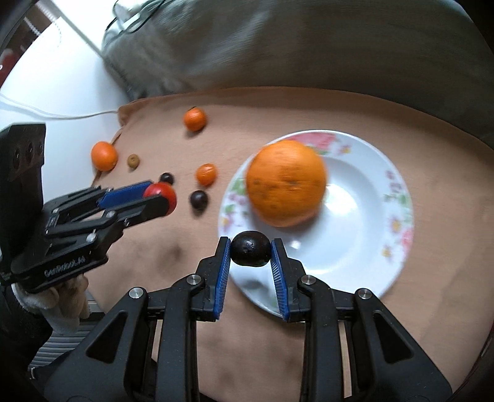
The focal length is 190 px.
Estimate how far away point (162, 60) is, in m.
0.228
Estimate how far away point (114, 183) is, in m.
0.319
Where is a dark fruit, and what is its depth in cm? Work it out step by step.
Position in the image: (251, 246)
Edge pixels: (230, 248), (271, 248)
Size in pixels = 271 − 230 = 41 px
Real size ≈ 2.5 cm
Depth = focal length × real size ÷ size in pixels = 190 × 2.5 ÷ 41 = 11.6 cm
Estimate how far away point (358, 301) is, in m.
0.063
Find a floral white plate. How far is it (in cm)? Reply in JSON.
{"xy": [357, 243], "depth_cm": 15.0}
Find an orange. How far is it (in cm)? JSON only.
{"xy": [285, 179], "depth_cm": 13.4}
